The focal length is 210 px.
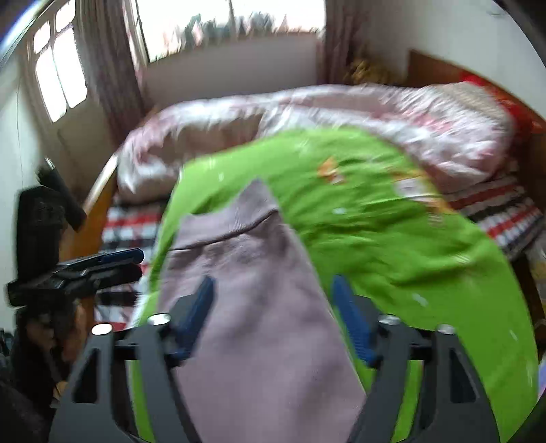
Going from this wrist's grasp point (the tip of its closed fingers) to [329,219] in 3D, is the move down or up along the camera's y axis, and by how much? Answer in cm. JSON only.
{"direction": "up", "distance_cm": 4.5}

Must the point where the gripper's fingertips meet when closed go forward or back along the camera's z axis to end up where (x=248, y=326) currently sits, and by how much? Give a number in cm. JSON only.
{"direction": "forward", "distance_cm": 4.8}

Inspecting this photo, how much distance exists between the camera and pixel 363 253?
223 mm

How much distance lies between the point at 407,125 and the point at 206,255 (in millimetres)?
881

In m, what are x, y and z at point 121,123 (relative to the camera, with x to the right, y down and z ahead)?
(-1.297, -0.884, 1.291)

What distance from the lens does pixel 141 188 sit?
544 millimetres

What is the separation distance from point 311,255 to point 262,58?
71.59 inches

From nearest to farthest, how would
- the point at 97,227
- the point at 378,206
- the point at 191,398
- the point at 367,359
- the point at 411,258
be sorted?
the point at 367,359, the point at 191,398, the point at 411,258, the point at 378,206, the point at 97,227

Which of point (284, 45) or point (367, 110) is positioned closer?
point (367, 110)

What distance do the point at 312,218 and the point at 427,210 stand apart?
0.18 metres

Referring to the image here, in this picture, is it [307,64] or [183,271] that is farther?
[307,64]

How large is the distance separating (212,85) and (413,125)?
155.1 cm

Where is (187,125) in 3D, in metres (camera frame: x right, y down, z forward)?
(-0.265, -0.312, 0.560)

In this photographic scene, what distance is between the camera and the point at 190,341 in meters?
0.07

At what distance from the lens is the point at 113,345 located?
5.4 cm

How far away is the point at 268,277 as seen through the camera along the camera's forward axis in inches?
8.04

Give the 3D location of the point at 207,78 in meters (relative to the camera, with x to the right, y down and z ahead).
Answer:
(-0.547, -1.240, 1.391)

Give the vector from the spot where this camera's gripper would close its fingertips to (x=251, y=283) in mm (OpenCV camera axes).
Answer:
(-23, 20, 76)

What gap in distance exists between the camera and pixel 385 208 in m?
0.25

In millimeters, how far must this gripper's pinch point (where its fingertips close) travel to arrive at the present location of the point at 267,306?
70

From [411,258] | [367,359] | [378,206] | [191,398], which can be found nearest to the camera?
[367,359]

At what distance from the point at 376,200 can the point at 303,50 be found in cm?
179.9

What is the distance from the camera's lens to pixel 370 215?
0.25 m

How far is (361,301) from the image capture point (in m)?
0.09

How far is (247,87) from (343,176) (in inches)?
66.32

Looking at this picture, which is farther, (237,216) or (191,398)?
(237,216)

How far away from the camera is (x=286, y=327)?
175 millimetres
